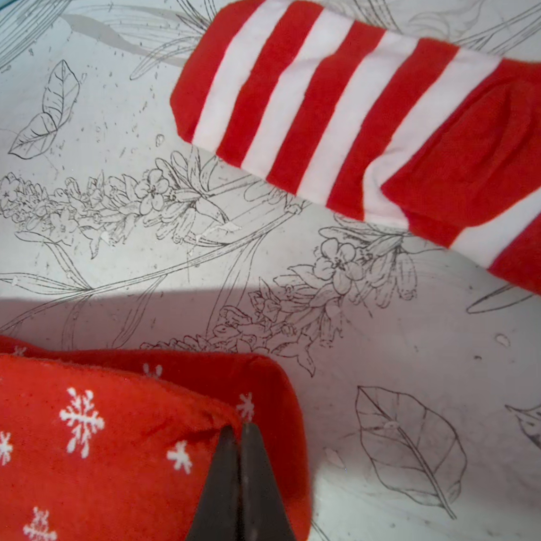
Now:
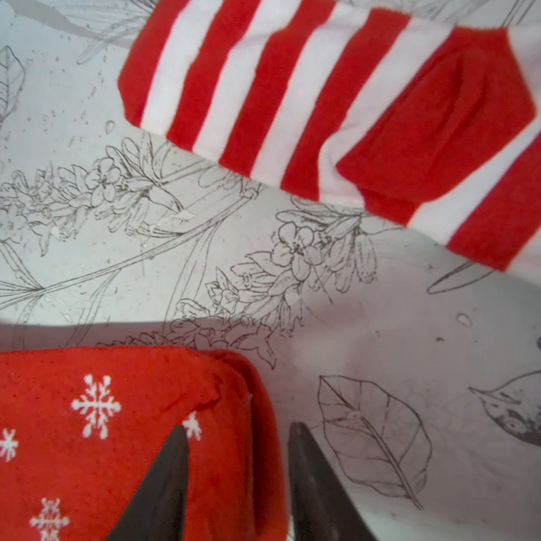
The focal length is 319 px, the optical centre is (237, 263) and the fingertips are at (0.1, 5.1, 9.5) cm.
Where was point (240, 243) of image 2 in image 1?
[283, 256]
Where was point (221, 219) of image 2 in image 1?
[265, 232]
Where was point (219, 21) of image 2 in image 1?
[271, 46]
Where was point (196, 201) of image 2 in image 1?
[242, 213]
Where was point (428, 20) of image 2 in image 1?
[476, 51]
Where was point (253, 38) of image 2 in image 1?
[303, 63]
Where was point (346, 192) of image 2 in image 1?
[390, 213]
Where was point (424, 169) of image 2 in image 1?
[469, 196]
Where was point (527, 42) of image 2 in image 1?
out of view
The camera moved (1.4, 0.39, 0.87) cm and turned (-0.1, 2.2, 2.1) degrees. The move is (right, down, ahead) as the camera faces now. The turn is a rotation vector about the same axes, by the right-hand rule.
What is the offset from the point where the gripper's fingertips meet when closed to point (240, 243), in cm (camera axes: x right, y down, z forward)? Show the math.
Same point in image 1: (283, 256)
Lens distortion: small
With the camera's turn undone = (283, 256) rotated by (0.1, -2.2, -2.1) degrees = (270, 254)
Disparity in x = 270 - 240 = 30 px
Pixels from centre = 270 - 237 = 33 px
Depth = (focal length * move right - pixels from centre * move ahead) / disparity = (319 * 1.4 - 33 * 0.87) / 30 = (446.6 - 28.71) / 30 = 417.89 / 30 = 13.9 cm
Right of the camera = (x - centre x) * depth / focal length = (240 - 237) * 13.9 / 319 = 0.1 cm
Down from the camera = (y - centre y) * depth / focal length = (243 - 263) * 13.9 / 319 = -0.9 cm
From the fingertips = (right, down, depth) - fingertips = (0.1, -0.9, 13.9) - (0.1, 5.1, 9.5) = (0.0, -6.0, 4.4) cm
Between the fingers? no
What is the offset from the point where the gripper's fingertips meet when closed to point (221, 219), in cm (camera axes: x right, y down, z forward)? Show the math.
Same point in image 1: (265, 232)
Lens distortion: small
With the camera's turn undone = (265, 232) rotated by (0.1, -2.2, -2.1) degrees = (252, 231)
Disparity in x = 252 - 221 = 31 px
Pixels from centre = 252 - 237 = 15 px
Depth = (focal length * move right - pixels from centre * move ahead) / disparity = (319 * 1.4 - 15 * 0.87) / 31 = (446.6 - 13.05) / 31 = 433.55 / 31 = 14.0 cm
Right of the camera = (x - centre x) * depth / focal length = (221 - 237) * 14.0 / 319 = -0.7 cm
Down from the camera = (y - centre y) * depth / focal length = (219 - 263) * 14.0 / 319 = -1.9 cm
From the fingertips = (right, down, depth) - fingertips = (-0.7, -1.9, 14.0) - (0.1, 5.1, 9.5) = (-0.8, -7.0, 4.5) cm
Between the fingers? no
